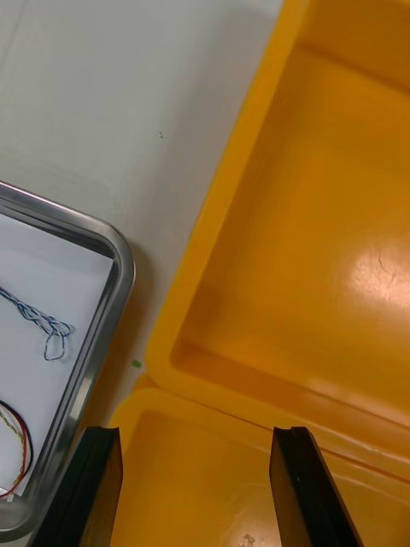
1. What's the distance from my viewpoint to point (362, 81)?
28.2 centimeters
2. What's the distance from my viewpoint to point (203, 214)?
21.5 centimeters
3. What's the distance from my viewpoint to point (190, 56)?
27.6 centimeters
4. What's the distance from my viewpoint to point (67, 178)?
27.5 centimeters
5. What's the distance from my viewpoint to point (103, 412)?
28.2 centimeters
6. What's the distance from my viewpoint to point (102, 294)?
27.6 centimeters
